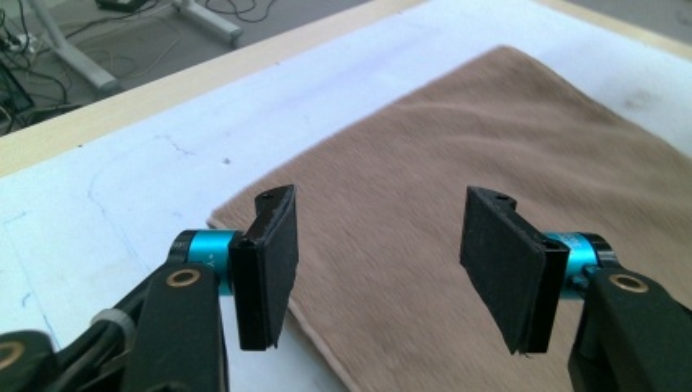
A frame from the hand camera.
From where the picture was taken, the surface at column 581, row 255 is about 8 centimeters away.
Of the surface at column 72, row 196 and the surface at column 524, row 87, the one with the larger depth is the surface at column 524, row 87.
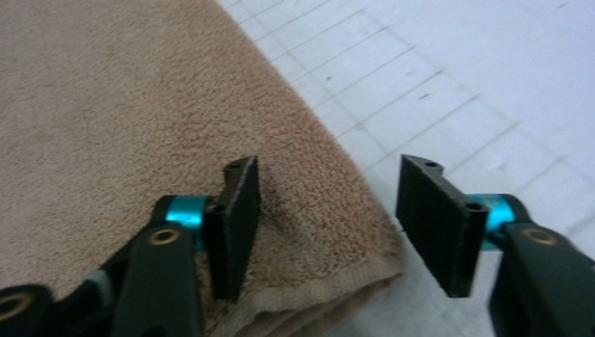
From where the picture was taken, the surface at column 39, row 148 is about 13 centimeters away.
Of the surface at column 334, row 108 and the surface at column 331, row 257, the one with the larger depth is the surface at column 334, row 108.
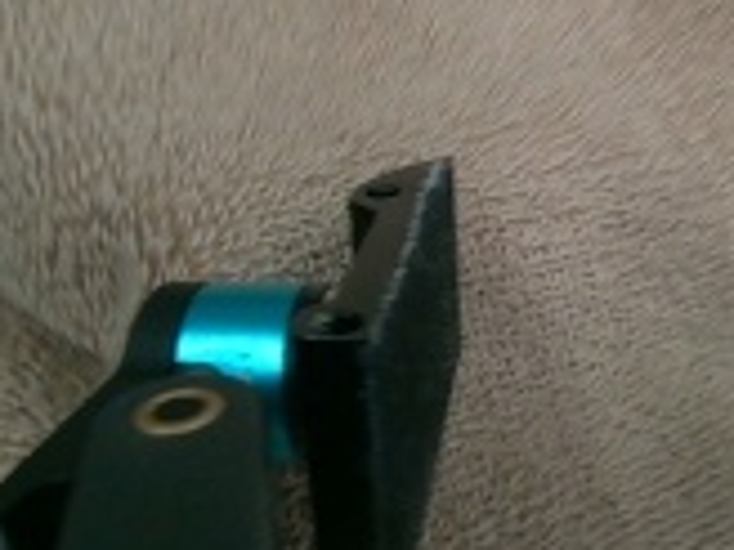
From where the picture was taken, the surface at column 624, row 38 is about 14 centimeters away.
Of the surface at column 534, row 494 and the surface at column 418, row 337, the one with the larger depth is the surface at column 534, row 494.
